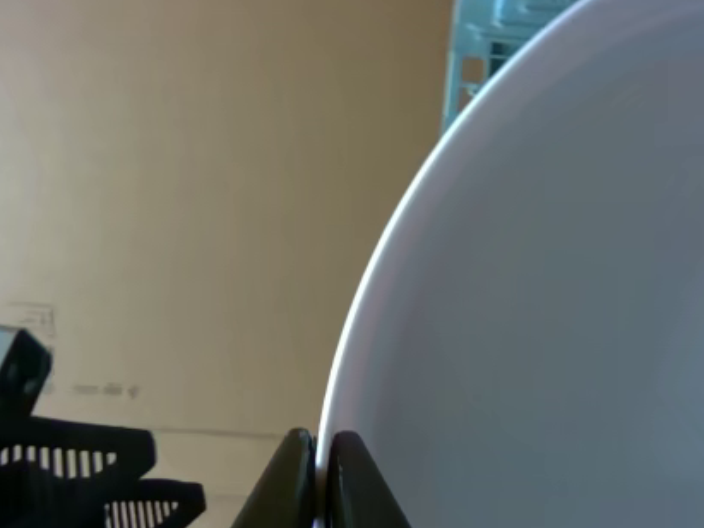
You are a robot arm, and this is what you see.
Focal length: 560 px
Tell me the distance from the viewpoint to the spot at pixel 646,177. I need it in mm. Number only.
111
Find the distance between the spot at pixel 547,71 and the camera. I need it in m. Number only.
0.097
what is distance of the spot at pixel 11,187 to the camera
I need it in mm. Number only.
609
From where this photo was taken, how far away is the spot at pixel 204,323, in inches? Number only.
25.7
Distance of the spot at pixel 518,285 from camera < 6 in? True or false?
True
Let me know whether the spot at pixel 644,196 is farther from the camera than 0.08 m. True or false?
True
